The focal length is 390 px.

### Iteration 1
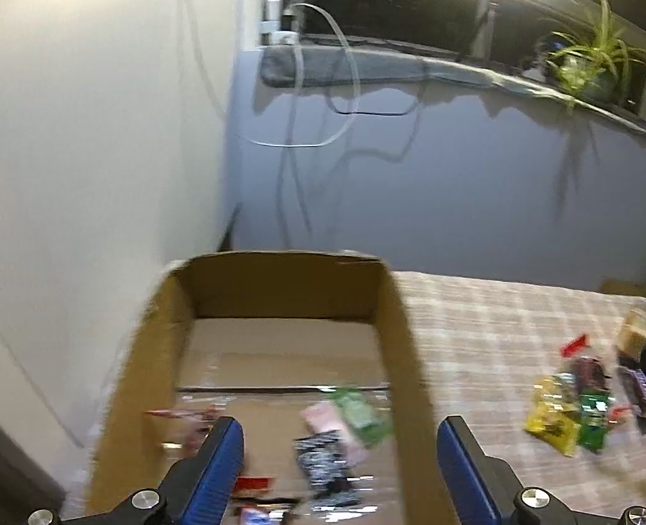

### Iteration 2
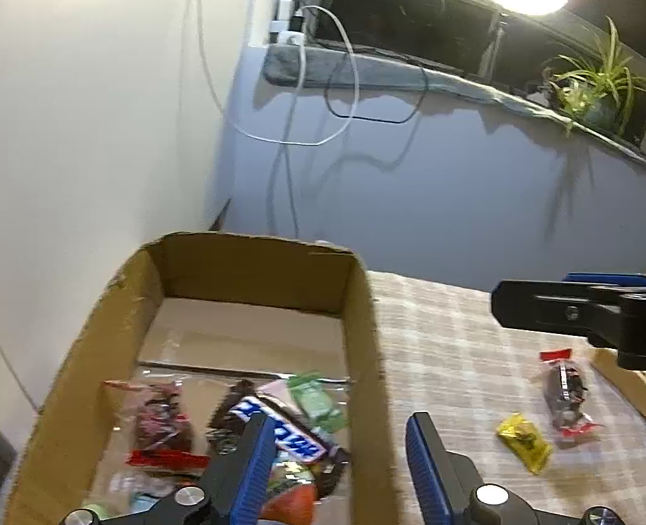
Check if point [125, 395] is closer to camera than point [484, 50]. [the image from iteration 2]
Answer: yep
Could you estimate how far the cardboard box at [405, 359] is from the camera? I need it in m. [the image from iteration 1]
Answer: Close to 0.238 m.
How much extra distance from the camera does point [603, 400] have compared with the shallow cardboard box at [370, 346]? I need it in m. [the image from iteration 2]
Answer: I'd say 0.050 m.
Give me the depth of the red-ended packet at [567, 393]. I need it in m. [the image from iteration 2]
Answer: That's 0.249 m.
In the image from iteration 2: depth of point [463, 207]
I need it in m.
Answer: That's 0.772 m.
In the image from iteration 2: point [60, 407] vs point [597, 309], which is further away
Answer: Looks like point [60, 407].
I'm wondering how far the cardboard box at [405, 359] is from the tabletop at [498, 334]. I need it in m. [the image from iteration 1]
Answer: Best guess: 0.139 m.
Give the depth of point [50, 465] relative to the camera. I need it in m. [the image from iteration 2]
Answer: 0.134 m.
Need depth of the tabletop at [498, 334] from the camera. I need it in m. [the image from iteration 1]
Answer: Roughly 0.324 m from the viewpoint.
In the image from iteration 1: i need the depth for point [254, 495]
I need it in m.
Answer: I'd estimate 0.190 m.
